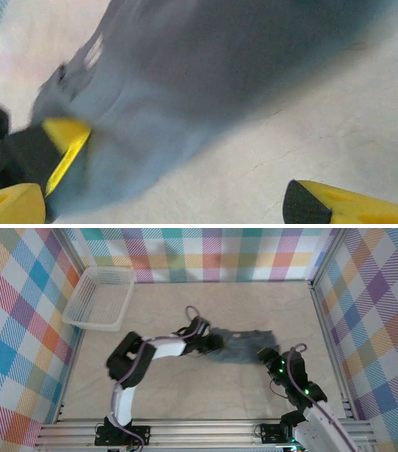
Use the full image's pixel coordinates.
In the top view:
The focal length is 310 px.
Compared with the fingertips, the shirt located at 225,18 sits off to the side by 4 cm right.
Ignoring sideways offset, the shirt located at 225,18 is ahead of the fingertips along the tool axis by 13 cm.
